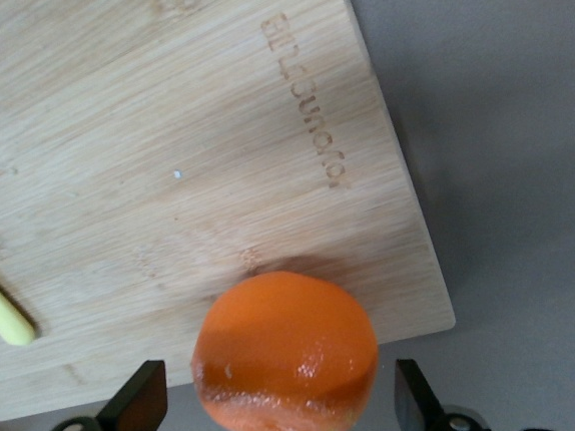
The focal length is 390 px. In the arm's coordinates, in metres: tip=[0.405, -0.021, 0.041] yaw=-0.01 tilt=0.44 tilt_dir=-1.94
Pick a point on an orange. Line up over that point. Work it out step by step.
Orange: at (284, 358)
Spot straight below the gripper: (281, 367)
Gap right in the picture ≈ 0.006 m
Gap up in the picture ≈ 0.025 m
Picture right, in the arm's axes = (cos(yaw), sin(yaw)) = (cos(-0.01), sin(-0.01)) = (1.000, -0.010)
Picture up, in the arm's axes = (-sin(yaw), cos(yaw)) = (0.010, 1.000)
Move = gap right · picture right + gap up · picture up = 0.006 · (1.000, -0.010) + 0.025 · (0.010, 1.000) = (0.006, 0.025) m
Goal = tip + move = (0.405, -0.021) + (0.006, 0.025) = (0.411, 0.004) m
Length of the move = √(0.006² + 0.025²) = 0.026 m
Lined up before the move (within 0.02 m)? 0.026 ≥ 0.02, so no
